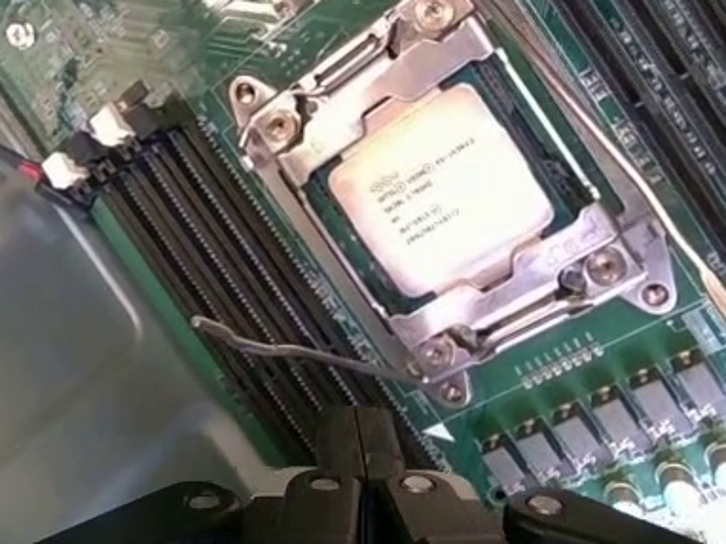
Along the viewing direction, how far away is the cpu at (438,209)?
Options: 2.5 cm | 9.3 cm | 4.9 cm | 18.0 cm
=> 18.0 cm
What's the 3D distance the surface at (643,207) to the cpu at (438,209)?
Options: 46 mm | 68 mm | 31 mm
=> 46 mm
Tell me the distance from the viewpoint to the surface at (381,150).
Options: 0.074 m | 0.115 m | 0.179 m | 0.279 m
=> 0.179 m
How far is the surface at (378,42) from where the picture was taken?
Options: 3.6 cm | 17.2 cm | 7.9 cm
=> 17.2 cm
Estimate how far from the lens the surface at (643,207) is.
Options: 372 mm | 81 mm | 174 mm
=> 174 mm
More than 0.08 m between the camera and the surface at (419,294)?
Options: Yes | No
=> Yes
